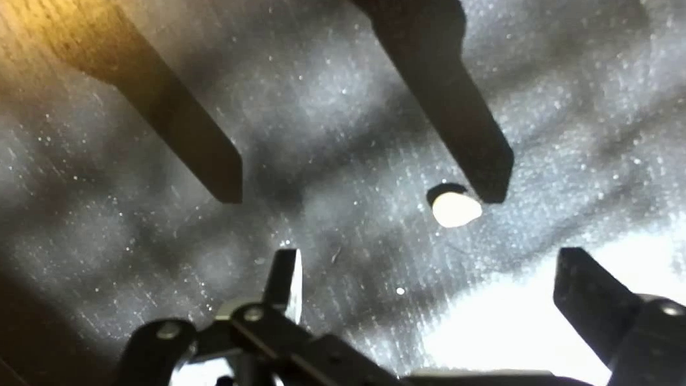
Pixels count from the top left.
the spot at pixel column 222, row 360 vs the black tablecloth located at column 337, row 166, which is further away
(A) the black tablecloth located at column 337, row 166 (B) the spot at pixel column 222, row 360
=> A
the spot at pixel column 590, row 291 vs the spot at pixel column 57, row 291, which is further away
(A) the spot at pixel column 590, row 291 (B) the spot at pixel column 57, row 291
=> B
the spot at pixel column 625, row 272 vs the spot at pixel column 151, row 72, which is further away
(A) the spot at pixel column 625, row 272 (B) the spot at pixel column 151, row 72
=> A
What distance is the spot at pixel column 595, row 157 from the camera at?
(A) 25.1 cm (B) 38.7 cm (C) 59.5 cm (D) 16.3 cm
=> D
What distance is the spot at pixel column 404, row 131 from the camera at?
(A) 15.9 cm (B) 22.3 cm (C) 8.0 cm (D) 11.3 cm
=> A
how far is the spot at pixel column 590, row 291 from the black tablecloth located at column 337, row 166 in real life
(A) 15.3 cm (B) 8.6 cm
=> B
